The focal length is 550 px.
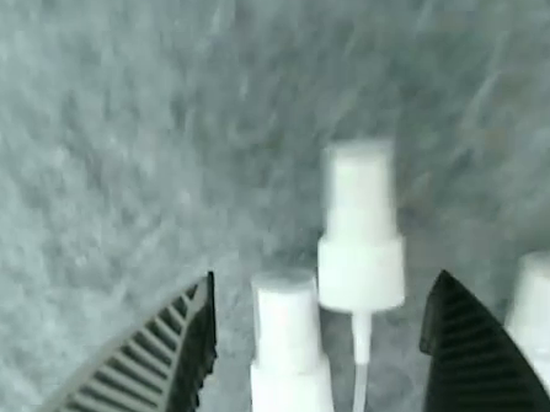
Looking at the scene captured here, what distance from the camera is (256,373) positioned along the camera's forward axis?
0.145 meters

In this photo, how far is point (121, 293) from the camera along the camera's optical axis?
154 mm

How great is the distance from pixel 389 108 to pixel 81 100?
78 millimetres

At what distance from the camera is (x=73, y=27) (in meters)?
0.139

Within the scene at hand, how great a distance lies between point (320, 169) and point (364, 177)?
1.7 centimetres

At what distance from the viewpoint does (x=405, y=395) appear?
160mm

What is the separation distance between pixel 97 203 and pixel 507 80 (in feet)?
0.360

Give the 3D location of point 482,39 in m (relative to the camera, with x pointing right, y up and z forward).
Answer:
(0.051, 0.040, 0.138)

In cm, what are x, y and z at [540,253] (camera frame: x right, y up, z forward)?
(7.2, -1.3, 14.9)

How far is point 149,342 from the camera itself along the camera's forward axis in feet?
0.351

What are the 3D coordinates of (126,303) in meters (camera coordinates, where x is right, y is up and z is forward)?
(-0.042, -0.027, 0.155)

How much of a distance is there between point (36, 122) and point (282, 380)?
0.300ft

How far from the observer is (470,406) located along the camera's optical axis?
0.089 m

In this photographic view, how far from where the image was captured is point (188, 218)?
0.489 feet

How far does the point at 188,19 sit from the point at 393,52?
5.1 cm

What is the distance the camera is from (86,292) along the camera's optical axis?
0.154 m

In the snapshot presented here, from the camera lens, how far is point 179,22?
0.138 m

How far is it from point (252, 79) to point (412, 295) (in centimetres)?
7.3
